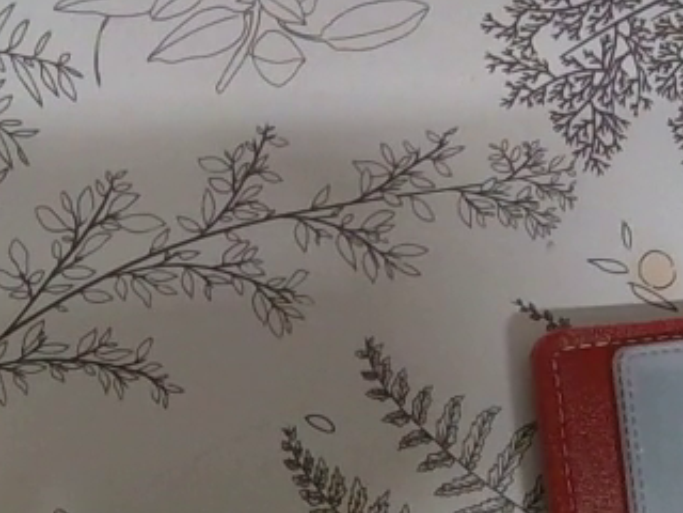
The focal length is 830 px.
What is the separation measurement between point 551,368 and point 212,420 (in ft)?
0.191

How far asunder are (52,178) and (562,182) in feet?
0.293

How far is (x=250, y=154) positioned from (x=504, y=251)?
0.048 metres

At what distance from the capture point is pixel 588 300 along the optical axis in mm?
151

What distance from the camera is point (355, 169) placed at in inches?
5.70

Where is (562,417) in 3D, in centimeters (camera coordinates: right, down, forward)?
(3.8, 2.8, 14.4)

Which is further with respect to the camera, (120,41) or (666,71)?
(666,71)

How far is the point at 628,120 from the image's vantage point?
157 mm

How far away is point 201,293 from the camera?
13.7cm

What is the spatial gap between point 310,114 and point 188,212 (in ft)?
0.089

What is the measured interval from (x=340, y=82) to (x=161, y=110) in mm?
31

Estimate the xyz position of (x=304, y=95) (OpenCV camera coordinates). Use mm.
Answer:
(-7, -28, 145)

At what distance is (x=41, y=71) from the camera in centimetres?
13.6

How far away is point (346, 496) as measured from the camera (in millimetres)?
138

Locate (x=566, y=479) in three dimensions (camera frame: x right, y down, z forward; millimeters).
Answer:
(38, 38, 143)

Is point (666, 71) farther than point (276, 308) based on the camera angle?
Yes

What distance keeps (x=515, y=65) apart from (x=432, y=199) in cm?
3.0

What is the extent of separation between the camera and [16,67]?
0.135m

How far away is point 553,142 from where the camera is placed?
0.153m

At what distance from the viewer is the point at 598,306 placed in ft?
0.497

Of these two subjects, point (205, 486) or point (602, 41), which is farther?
point (602, 41)
